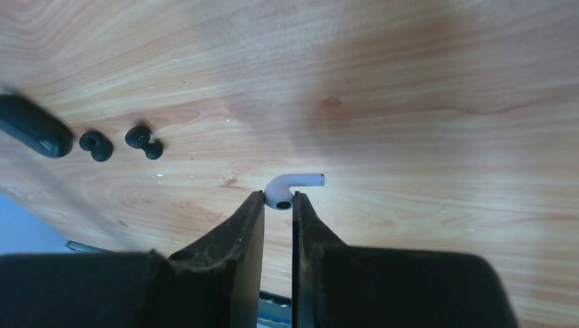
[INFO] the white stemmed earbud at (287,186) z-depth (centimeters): 14.5
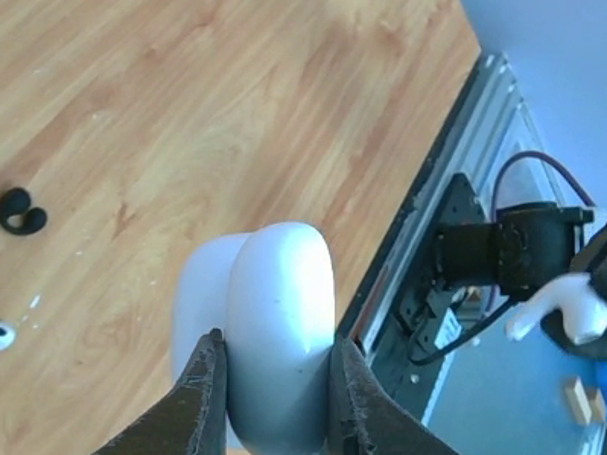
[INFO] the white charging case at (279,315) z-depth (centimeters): 13.0
